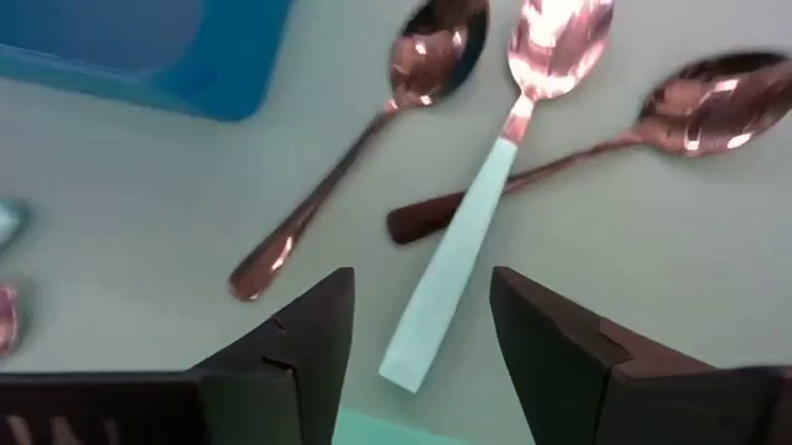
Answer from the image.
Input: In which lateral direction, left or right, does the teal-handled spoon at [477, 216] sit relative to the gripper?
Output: right
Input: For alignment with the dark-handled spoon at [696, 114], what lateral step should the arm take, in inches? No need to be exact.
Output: 5 in right
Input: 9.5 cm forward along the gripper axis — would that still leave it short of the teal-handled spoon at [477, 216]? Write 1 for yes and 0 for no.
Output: 0
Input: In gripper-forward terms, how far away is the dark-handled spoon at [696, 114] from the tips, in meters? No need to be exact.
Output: 0.08 m
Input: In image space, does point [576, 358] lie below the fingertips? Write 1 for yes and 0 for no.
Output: 1
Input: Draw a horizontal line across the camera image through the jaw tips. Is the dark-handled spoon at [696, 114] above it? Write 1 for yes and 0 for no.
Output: 1
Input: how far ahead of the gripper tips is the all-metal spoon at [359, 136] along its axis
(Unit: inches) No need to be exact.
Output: 4 in
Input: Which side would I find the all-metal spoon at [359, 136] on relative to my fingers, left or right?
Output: left
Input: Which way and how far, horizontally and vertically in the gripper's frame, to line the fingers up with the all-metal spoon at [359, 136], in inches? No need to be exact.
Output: 1 in left, 1 in up
